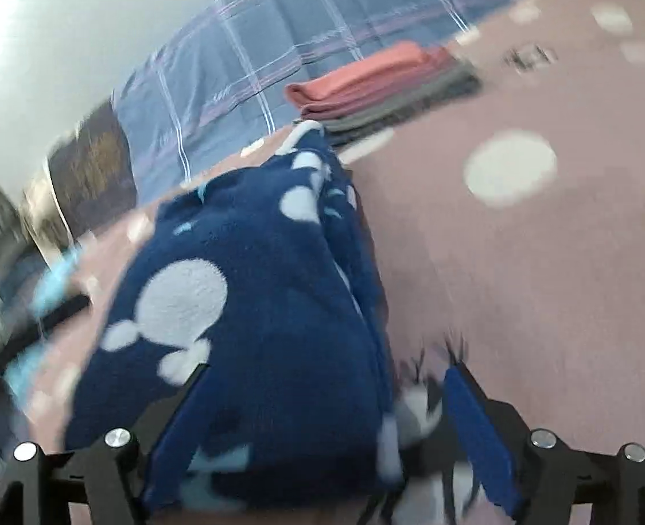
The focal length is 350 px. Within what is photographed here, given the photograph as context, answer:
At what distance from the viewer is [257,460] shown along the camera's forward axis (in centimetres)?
12.9

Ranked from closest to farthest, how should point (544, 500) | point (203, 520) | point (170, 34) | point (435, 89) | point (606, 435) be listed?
point (544, 500), point (606, 435), point (203, 520), point (435, 89), point (170, 34)

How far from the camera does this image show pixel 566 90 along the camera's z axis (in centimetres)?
23.8

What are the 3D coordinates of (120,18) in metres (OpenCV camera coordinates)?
(-0.763, -0.923, 0.928)

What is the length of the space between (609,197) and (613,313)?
0.076m

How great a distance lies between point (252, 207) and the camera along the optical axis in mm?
212

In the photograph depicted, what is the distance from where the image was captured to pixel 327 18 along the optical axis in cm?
82.9

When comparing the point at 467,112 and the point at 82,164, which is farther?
the point at 82,164

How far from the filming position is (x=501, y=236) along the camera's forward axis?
0.630 ft

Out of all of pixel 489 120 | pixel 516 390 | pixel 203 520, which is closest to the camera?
pixel 516 390

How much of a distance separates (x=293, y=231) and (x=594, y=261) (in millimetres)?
164

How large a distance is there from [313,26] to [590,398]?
1041 millimetres

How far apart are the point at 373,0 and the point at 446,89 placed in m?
0.710

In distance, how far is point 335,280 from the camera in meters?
0.172

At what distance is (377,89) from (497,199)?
218 mm

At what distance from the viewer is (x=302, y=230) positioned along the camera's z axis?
7.36 inches

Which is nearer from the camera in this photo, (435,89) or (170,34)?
(435,89)

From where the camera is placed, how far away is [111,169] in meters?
1.104

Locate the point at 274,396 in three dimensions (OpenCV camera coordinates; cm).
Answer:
(-2.1, 5.7, 14.3)

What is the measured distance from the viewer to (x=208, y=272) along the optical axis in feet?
0.618

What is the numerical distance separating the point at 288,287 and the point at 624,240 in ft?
0.600

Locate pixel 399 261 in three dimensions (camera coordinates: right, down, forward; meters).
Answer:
(0.051, -0.001, 0.229)

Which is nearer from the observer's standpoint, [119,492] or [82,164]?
[119,492]
